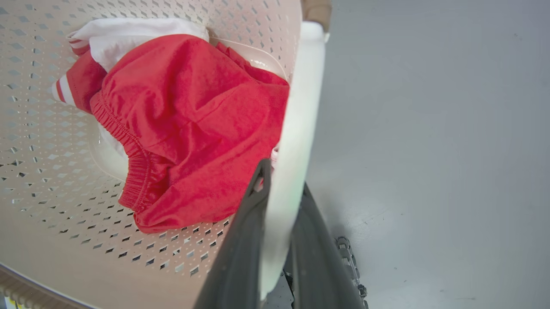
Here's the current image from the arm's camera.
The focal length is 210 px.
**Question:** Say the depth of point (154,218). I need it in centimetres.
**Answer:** 19.8 centimetres

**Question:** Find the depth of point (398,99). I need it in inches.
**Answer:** 16.4 inches

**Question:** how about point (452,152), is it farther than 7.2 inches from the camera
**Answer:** yes

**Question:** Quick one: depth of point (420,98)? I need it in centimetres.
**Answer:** 41.6 centimetres

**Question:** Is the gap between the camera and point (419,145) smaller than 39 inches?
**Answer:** yes

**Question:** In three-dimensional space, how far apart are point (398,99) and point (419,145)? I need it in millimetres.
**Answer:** 105 millimetres

